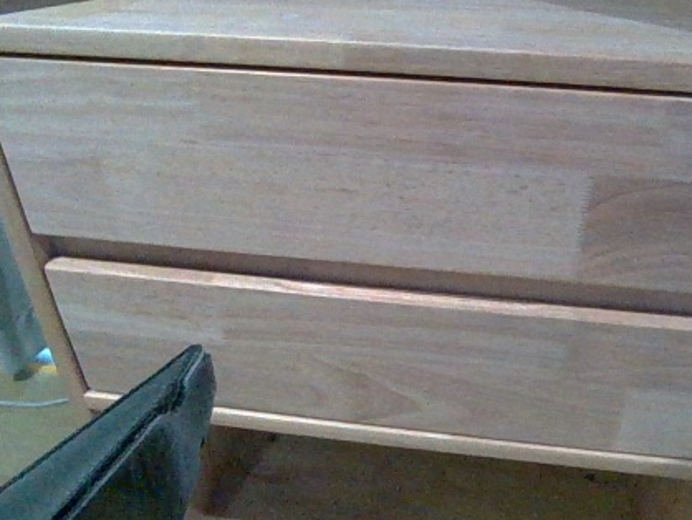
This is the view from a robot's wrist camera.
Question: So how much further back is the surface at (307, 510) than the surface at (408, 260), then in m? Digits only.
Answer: 0.433

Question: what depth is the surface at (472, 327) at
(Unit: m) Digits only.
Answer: 0.456

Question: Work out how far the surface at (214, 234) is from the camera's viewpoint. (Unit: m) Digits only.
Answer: 0.460

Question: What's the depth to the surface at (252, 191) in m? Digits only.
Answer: 0.433

